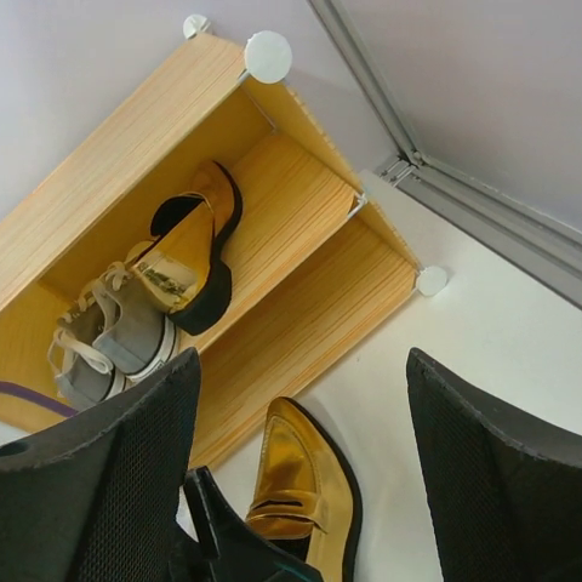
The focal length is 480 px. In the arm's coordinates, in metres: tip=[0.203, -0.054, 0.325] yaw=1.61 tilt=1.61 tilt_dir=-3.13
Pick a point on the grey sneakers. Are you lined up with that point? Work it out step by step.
Grey sneakers: at (104, 341)
Going straight down, the gripper lands at: (560, 567)
Gap right in the picture: about -0.301 m
Gap up in the picture: about 0.198 m
Picture right, in the arm's axes = (cos(yaw), sin(yaw)) = (cos(1.61), sin(1.61)) = (-0.039, 0.999)
Picture up, in the arm's axes = (-sin(yaw), cos(yaw)) = (-0.999, -0.039)
Move = gap right * picture right + gap up * picture up = -0.301 * (-0.039, 0.999) + 0.198 * (-0.999, -0.039) = (-0.186, -0.308) m
Goal = tip + move = (0.203, -0.054) + (-0.186, -0.308) = (0.017, -0.362) m
Distance to move = sqrt((-0.186)^2 + (-0.308)^2) = 0.360 m
Lined up (within 0.02 m)? 0.360 >= 0.02, so no
